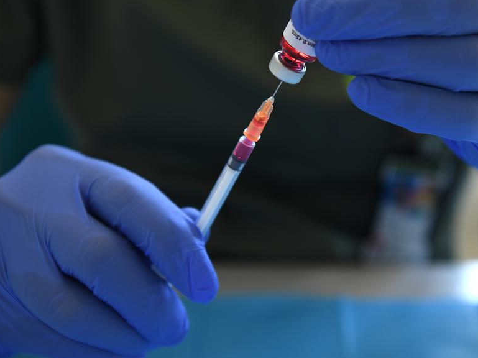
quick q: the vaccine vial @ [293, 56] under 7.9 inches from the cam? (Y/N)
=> N
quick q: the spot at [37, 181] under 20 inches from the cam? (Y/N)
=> Y
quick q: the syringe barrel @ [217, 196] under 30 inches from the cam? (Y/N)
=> Y
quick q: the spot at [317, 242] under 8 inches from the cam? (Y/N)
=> N
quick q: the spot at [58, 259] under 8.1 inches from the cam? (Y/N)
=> N
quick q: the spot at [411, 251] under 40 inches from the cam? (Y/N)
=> Y
